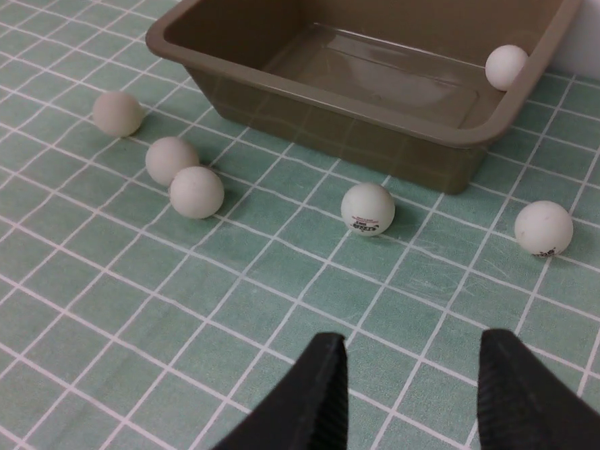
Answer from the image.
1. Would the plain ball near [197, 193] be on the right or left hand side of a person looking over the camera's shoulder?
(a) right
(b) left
(b)
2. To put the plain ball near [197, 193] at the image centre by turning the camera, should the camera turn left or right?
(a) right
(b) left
(b)
